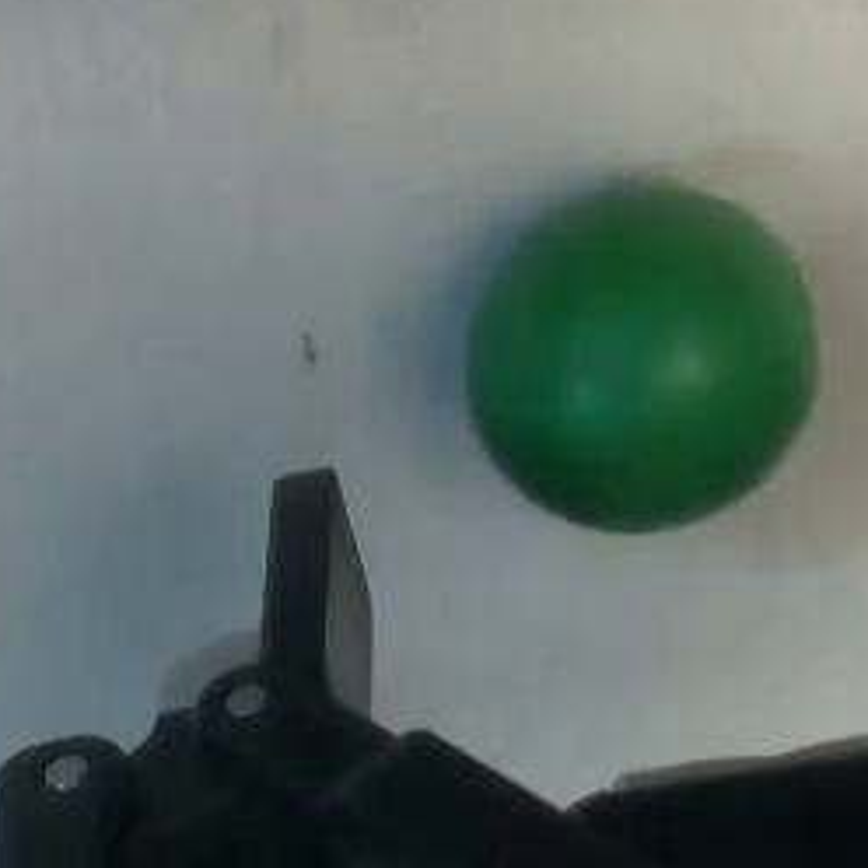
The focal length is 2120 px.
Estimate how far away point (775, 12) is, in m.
0.261
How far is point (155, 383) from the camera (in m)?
0.296
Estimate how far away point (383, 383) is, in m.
0.296
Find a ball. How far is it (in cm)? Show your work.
Location: (645, 355)
Endpoints: (467, 355), (817, 355)
Size in pixels = 817 - 467 = 350 px
Actual size ≈ 4.3 cm
Depth = focal length * actual size / size in pixels = 2120 * 4.3 / 350 = 26.0 cm
